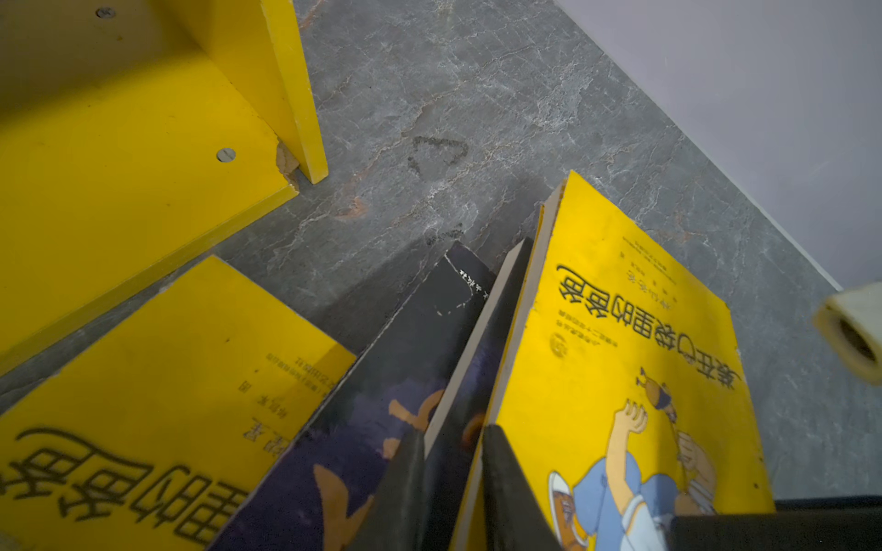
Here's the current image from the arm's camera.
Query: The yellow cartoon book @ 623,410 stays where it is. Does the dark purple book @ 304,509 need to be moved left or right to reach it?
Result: right
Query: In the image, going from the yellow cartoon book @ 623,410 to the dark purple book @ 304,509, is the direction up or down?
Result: down
